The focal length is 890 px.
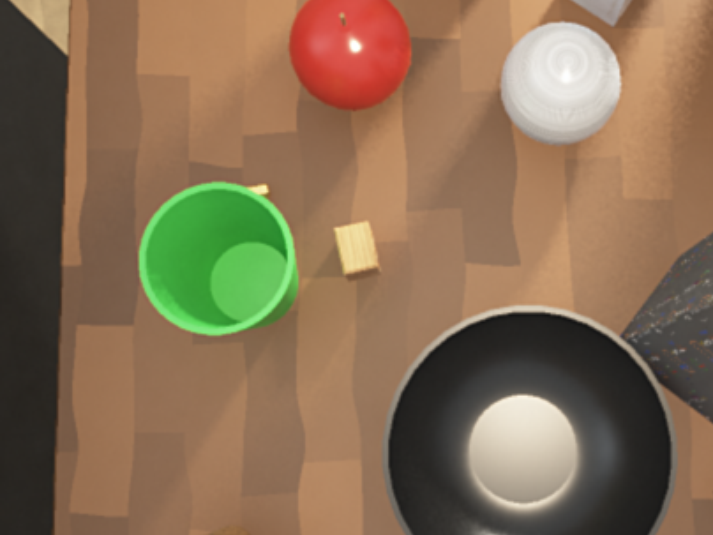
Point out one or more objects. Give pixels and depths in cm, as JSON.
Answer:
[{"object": "cup", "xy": [219, 260], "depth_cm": 52.7}, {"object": "block", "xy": [357, 251], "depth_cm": 49.5}]

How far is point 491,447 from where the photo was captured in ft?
1.62

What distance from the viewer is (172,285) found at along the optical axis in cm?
47.4

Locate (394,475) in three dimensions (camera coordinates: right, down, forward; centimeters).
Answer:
(2.0, 10.8, 46.0)

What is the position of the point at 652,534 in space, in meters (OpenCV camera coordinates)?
(0.149, 0.135, 0.433)

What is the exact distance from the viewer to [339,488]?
0.50 metres

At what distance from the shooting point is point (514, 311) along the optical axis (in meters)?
0.46

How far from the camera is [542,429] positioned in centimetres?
49.1

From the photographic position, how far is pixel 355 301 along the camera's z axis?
51.9 centimetres

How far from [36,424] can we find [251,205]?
20.90 inches

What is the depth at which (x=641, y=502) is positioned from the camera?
1.493 feet

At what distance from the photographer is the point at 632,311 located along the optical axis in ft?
1.65
